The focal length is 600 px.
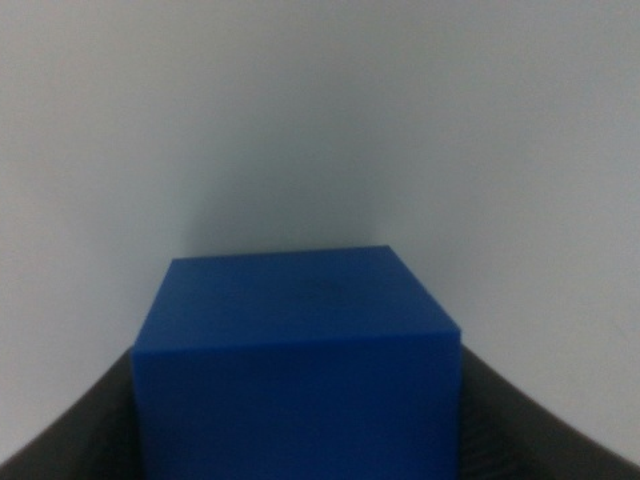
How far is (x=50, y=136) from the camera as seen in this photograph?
0.13 m

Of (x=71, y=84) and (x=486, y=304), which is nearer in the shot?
(x=71, y=84)

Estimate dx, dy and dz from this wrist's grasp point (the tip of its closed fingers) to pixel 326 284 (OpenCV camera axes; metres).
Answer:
(0.006, -0.022, 0.002)

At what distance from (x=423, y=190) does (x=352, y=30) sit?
41 millimetres

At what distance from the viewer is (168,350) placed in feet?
0.30

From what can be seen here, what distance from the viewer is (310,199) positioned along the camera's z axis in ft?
0.47

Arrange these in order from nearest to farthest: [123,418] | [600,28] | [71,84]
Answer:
[123,418], [71,84], [600,28]

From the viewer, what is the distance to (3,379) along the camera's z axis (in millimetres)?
140

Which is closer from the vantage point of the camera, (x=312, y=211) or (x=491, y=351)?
(x=312, y=211)

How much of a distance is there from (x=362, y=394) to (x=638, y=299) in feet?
0.35

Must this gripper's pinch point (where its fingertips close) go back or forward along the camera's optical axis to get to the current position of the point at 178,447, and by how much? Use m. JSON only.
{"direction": "back", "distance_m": 0.026}

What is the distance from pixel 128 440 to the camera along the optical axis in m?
0.10

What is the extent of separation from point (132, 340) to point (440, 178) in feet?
0.28

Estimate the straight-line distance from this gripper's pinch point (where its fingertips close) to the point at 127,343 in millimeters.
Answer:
49

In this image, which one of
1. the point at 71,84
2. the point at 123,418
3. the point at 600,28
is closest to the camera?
the point at 123,418

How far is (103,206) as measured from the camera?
13.4cm

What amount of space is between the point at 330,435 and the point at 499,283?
80 millimetres

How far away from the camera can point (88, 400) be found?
9.5 cm

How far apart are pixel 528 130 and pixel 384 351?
8.1 cm

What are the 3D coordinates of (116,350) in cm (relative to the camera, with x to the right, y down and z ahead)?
(-4.9, 2.7, 14.4)

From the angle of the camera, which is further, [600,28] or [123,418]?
[600,28]

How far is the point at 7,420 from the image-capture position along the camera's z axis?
0.14 meters

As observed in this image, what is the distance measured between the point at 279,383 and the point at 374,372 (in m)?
0.01

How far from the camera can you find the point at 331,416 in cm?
9.7

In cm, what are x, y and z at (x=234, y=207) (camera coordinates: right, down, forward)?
(-2.0, -0.8, 14.1)

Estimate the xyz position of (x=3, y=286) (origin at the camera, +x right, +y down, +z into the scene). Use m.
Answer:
(-0.072, 0.011, 0.134)

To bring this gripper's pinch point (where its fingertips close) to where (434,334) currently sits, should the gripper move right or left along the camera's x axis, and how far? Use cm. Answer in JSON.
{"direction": "right", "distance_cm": 2.3}
